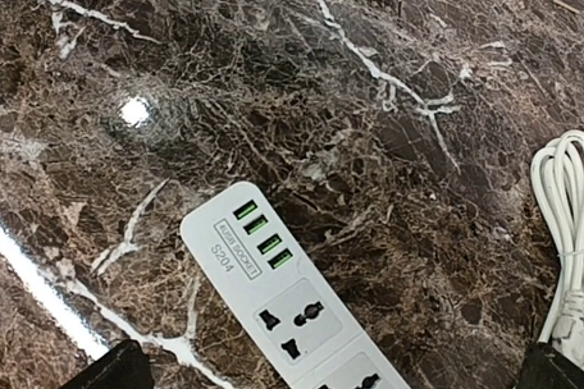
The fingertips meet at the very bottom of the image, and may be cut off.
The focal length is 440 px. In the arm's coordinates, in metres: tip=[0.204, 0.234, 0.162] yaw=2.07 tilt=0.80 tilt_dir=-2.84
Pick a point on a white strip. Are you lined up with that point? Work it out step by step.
White strip: pixel (296, 317)
Going straight down, the gripper lands at: (289, 333)
Error right in the image ~ 0.003 m
Error up in the image ~ 0.008 m
Image right, in the arm's axes = (cos(yaw), sin(yaw)) = (cos(2.07), sin(2.07)) = (-0.479, 0.878)
Image up, in the arm's axes = (-sin(yaw), cos(yaw)) = (-0.878, -0.479)
Move = error right * image right + error up * image up = 0.003 * (-0.479, 0.878) + 0.008 * (-0.878, -0.479) = (-0.008, -0.001) m
New position = tip + move = (0.204, 0.234) + (-0.008, -0.001) = (0.196, 0.233) m
Length of the move = sqrt((-0.008)**2 + (-0.001)**2) = 0.008 m
Lined up (within 0.02 m)? 0.008 < 0.02, so yes
